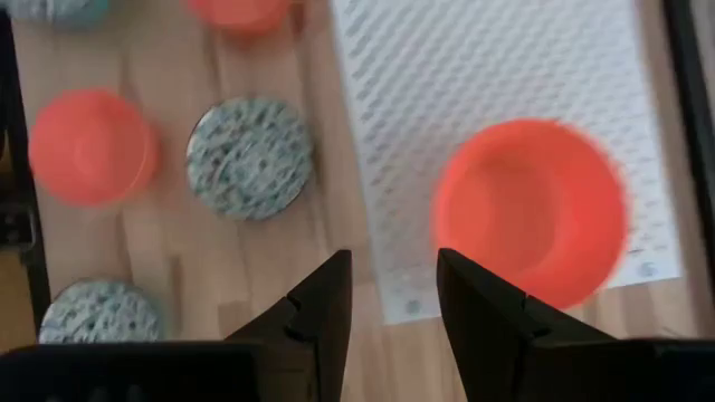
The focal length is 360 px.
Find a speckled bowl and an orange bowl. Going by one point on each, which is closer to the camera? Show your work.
Speckled bowl: at (249, 168), depth ~ 39.7 cm
Orange bowl: at (530, 213), depth ~ 25.5 cm
Compare the depths: 25.5 < 39.7
Closer to the camera: orange bowl
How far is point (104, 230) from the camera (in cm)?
40.6
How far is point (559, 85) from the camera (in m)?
0.265
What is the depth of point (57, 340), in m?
0.353
